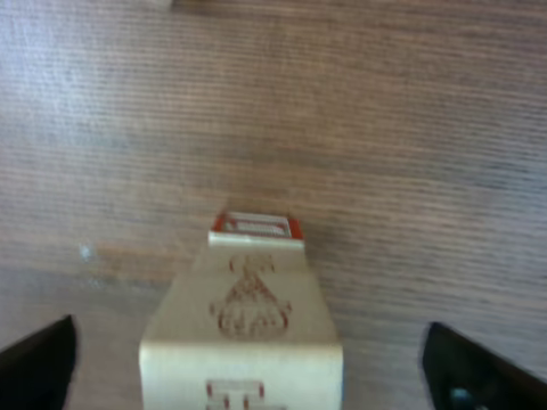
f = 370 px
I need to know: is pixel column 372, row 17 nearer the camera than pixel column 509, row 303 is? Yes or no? Yes
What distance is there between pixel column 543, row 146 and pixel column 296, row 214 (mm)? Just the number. 92
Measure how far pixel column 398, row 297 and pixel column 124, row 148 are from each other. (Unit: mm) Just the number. 122
